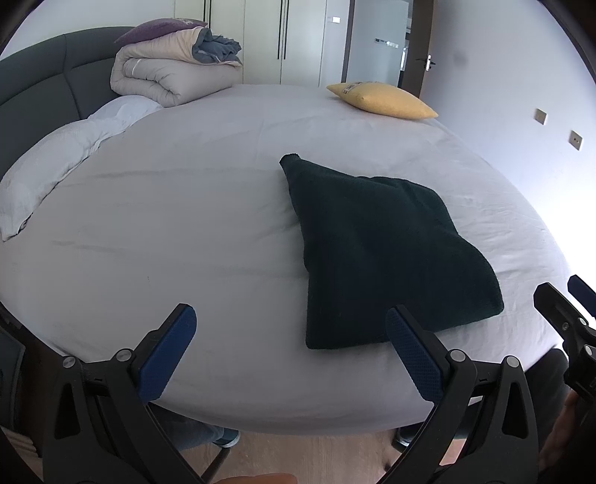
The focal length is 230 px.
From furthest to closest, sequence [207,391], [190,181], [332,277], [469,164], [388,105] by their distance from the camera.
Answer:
[388,105] → [469,164] → [190,181] → [332,277] → [207,391]

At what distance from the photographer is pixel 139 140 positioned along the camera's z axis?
59.9 centimetres

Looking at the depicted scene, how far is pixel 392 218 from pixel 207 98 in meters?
1.199

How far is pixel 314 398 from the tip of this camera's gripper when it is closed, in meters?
0.115

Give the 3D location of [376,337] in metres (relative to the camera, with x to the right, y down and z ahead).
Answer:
(0.079, 0.090, 0.196)

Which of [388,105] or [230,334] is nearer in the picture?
[230,334]

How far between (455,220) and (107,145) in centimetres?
108.6

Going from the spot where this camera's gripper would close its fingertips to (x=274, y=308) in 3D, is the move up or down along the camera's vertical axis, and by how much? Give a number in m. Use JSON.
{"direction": "down", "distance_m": 0.036}

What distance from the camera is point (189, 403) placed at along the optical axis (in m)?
0.160

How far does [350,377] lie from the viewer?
187mm

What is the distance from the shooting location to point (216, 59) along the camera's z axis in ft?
2.874

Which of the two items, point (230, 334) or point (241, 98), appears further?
point (241, 98)

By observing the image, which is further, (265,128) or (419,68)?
(419,68)

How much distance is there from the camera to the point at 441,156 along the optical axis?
0.589 m

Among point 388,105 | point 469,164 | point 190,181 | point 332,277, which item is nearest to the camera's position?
point 332,277

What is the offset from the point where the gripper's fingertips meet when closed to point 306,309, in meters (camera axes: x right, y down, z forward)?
(0.015, 0.037, 0.109)

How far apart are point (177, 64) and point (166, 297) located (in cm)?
120.9

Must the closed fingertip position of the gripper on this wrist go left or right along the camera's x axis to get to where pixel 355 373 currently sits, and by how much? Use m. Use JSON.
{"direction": "right", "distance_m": 0.060}

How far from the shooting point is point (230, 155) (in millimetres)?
490

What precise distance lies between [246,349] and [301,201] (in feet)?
0.706

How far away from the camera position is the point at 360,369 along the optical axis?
0.631 ft

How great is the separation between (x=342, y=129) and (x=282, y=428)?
2.432 feet

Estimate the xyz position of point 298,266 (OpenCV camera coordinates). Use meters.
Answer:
(0.008, 0.029, 0.281)

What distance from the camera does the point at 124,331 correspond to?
195mm

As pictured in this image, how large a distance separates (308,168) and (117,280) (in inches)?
13.61

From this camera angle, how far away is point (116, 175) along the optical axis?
0.440 meters

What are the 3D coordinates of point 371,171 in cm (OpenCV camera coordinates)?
(17.4, -15.7, 46.9)
